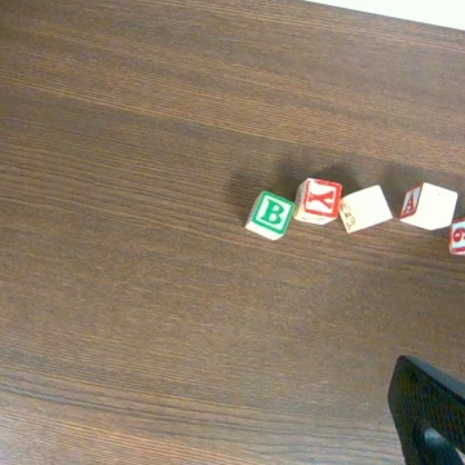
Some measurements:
distance from fingertips to the red-lettered cube at (318, 193)? No need to be exact. Answer: About 11in.
Tell me the along-axis distance from the gripper's tips to the pale block at (363, 206). No need to be exact. Answer: About 10in.
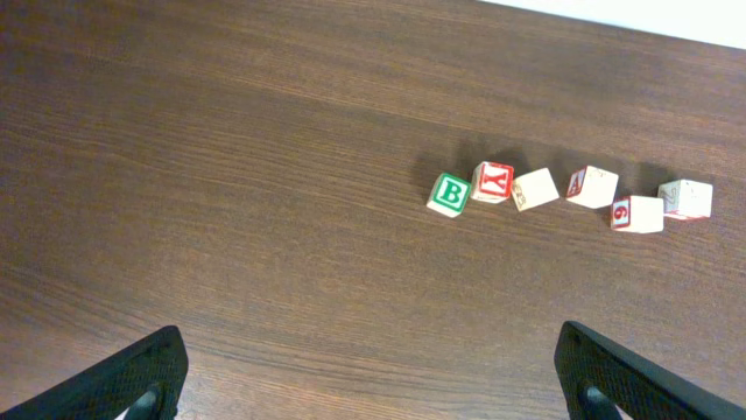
distance from fingertips to the red-lettered cube at (491, 176)? No need to be exact. Answer: About 11in.
Tell me the along-axis distance from the gripper's tips to the pale block at (534, 190). No need to be exact. Answer: About 10in.
